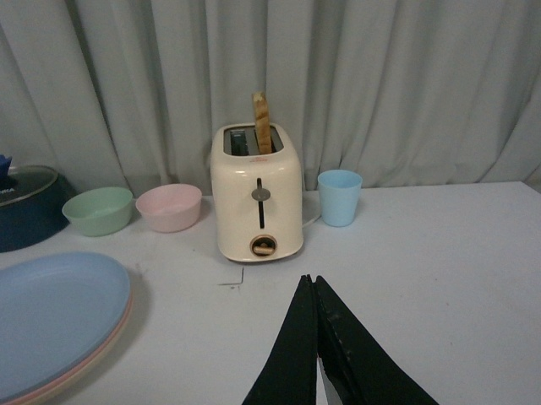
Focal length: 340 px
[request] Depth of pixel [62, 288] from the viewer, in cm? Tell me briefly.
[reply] Estimated at 47.4cm.
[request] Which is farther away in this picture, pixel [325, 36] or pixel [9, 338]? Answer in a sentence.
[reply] Pixel [325, 36] is the more distant one.
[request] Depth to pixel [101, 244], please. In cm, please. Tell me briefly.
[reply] Close to 58.2cm.
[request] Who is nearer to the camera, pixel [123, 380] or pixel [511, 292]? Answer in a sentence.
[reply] Pixel [123, 380] is nearer the lens.
